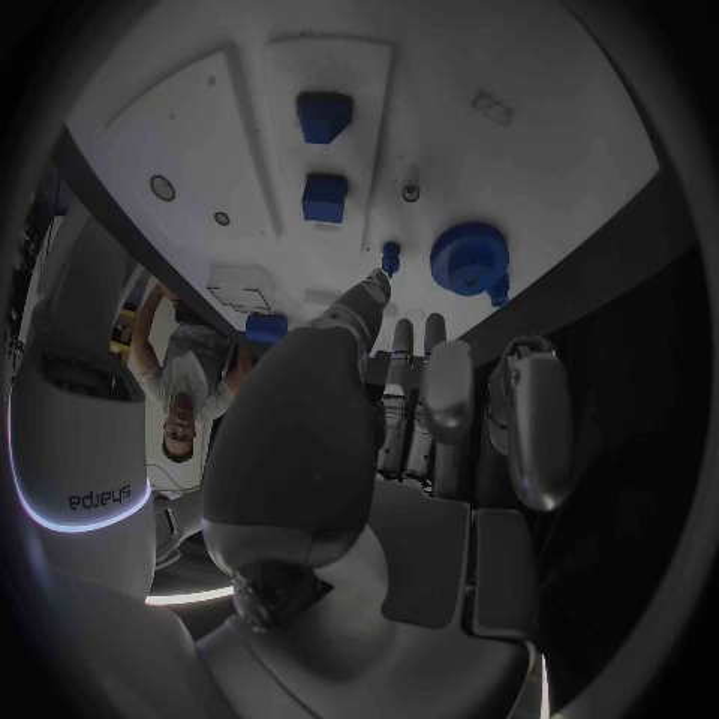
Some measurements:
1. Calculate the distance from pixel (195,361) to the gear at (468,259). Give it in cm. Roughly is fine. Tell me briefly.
Close to 125 centimetres.
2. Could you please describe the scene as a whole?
A dark, wide-angle view shows a grey robotic hand with its fingers extended over a pale work surface. Several blue parts, including a toothed gear and block-shaped pieces, rest on the surface. A person in a light-coloured shirt appears upside down in the background, near a robot component with a glowing light strip.
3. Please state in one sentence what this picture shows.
A robotic hand reaches towards a small blue part on a pale work surface that also holds a blue gear and several blue blocks.
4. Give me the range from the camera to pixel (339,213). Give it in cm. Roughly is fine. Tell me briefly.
Estimated at 10 centimetres.
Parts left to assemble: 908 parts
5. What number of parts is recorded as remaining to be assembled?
908 parts
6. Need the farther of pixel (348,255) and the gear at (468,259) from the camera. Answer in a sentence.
My answer is pixel (348,255).
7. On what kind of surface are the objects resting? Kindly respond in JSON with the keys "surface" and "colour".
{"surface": "flat work surface", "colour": "pale grey or white"}
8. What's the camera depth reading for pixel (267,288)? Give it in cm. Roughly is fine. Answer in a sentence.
It's about 19 centimetres away.
